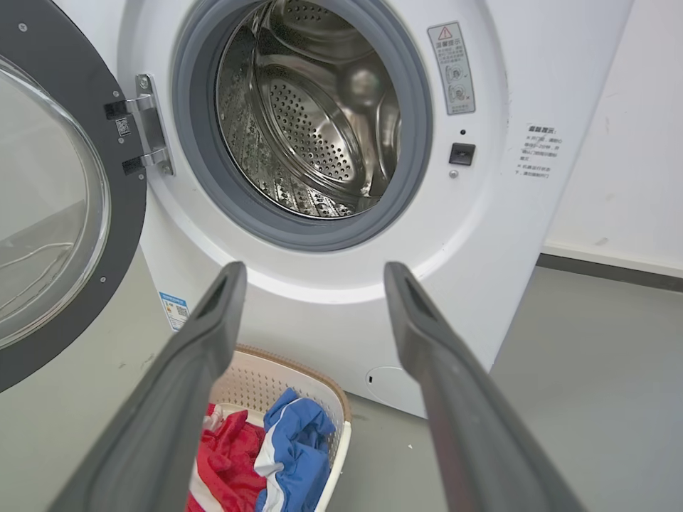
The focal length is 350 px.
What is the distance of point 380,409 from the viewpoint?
0.649 meters

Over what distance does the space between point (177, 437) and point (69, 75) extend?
466 millimetres

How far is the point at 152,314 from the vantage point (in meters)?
0.825

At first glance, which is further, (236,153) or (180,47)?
(236,153)

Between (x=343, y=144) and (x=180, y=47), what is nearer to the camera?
(x=180, y=47)

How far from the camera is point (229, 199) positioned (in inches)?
20.15

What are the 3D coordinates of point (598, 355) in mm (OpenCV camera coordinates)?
(531, 208, 772)

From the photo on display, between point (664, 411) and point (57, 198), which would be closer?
point (57, 198)

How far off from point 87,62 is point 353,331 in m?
0.488

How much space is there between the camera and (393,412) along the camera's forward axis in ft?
2.120

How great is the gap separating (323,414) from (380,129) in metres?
0.561

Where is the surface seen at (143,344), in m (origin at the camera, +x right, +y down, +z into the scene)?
(-0.445, 0.199, 0.748)

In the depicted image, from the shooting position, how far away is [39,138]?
35.8 cm

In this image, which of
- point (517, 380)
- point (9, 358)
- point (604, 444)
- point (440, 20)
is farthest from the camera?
point (517, 380)

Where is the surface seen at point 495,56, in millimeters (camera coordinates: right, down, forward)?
(132, -173, 314)

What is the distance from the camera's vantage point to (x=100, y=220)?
43.4 centimetres

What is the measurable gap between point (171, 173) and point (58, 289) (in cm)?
21.9

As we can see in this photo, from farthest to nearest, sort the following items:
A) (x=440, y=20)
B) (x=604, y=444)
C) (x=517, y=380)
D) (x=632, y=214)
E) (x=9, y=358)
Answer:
(x=632, y=214), (x=517, y=380), (x=604, y=444), (x=9, y=358), (x=440, y=20)

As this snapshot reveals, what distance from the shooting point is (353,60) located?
2.271 ft

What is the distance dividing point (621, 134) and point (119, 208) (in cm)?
99.1

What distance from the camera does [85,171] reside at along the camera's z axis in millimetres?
408

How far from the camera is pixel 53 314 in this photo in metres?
0.414

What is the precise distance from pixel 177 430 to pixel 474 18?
1.202 feet
